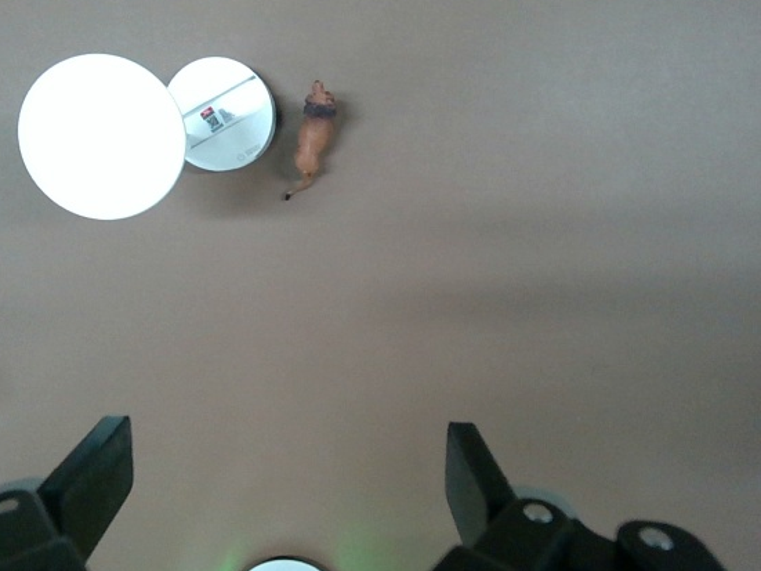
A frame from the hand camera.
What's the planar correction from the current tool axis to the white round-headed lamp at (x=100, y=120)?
Left by 15.0 centimeters / up by 13.5 centimeters
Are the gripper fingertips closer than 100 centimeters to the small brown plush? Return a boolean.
True
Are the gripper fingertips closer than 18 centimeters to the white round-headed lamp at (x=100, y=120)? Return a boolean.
False
